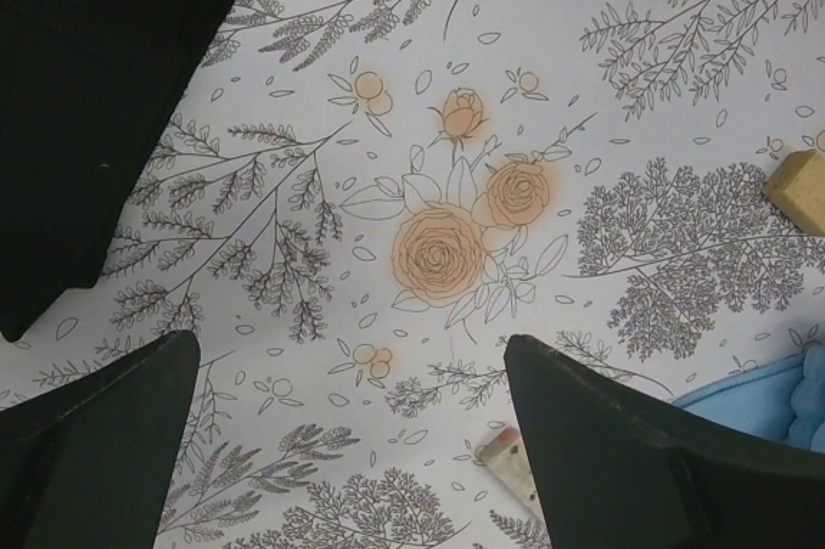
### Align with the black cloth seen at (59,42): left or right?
The black cloth seen at (59,42)? left.

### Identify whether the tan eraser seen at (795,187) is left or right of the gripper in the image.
The tan eraser seen at (795,187)? right.

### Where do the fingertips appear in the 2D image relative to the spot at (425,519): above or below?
In the 2D image, the fingertips are above the spot at (425,519).

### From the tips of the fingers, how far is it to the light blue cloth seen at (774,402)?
8.9 inches away.

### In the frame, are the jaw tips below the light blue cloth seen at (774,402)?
No.

